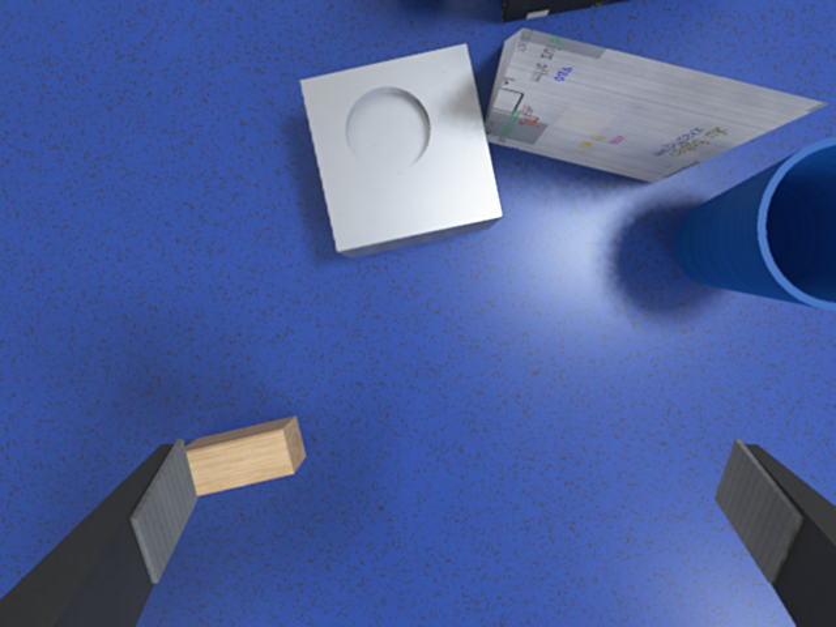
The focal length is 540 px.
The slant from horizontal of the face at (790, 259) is 84 deg.
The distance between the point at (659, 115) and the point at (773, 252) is 4.9 in.
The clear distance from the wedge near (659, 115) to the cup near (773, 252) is 0.6 in.
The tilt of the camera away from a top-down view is 3 deg.
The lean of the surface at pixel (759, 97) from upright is 0 deg.
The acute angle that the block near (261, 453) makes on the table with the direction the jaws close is 13 deg.
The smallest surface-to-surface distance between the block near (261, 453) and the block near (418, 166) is 3.7 in.
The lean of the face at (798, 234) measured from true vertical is 6 deg.
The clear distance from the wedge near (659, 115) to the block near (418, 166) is 0.2 in.
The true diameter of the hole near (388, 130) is 1.5 in.
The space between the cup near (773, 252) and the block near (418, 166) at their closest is 3.8 in.
